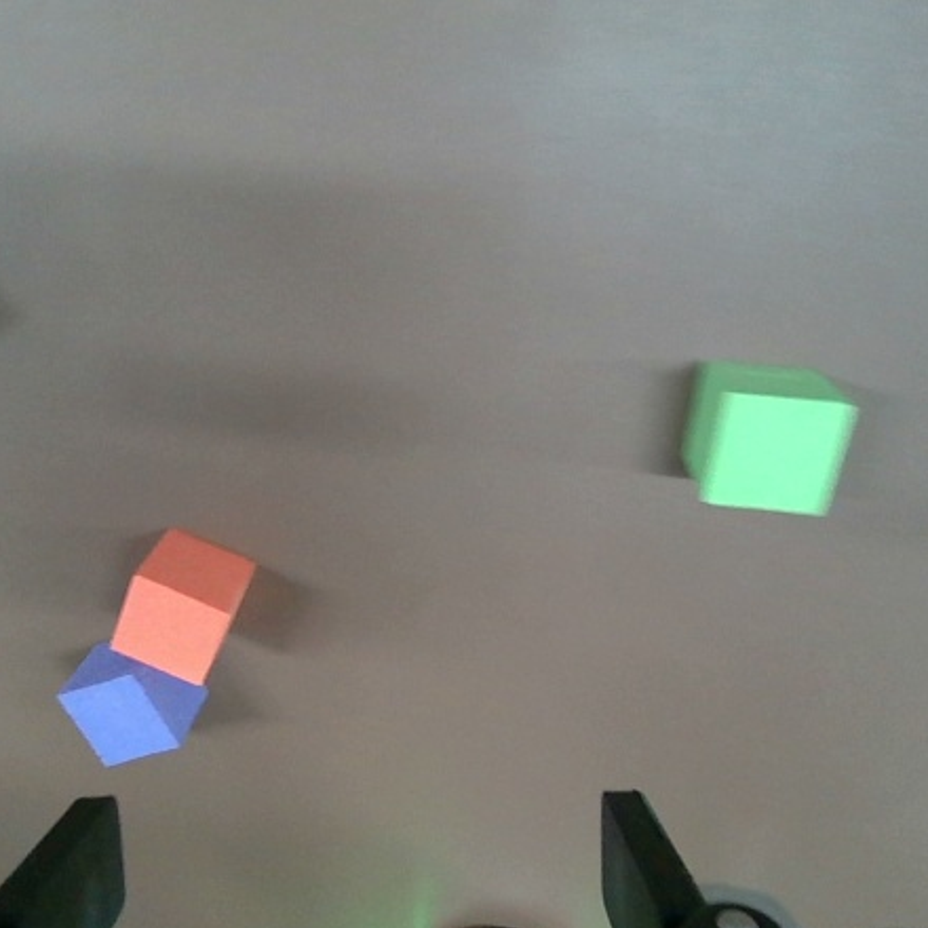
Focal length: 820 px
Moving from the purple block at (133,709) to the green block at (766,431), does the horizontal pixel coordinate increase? yes
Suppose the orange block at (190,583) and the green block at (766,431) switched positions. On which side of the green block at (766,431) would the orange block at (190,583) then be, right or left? right
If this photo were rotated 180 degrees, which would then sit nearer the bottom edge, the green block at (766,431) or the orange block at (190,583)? the green block
